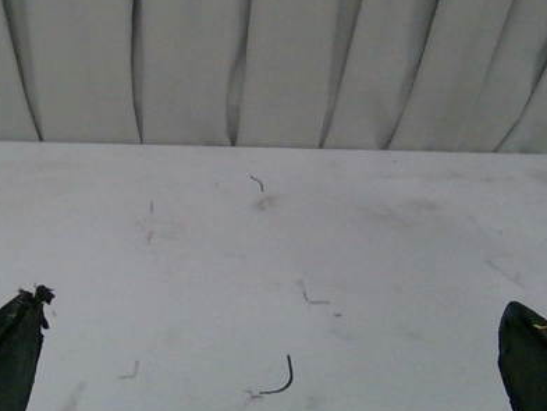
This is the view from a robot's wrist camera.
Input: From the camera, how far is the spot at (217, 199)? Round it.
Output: 59 cm
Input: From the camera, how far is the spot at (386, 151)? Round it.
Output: 72 cm
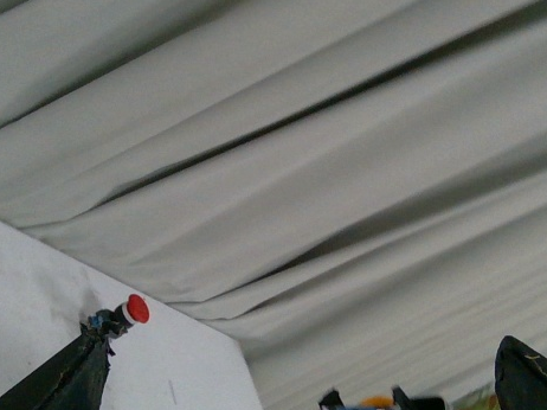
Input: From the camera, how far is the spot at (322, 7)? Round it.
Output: 40 cm
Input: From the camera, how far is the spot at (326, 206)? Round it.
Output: 68 cm
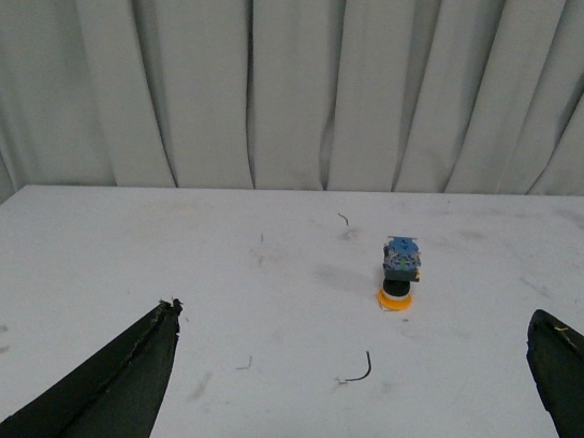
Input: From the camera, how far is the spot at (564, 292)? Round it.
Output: 50 cm
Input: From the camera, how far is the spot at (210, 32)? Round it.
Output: 54 cm
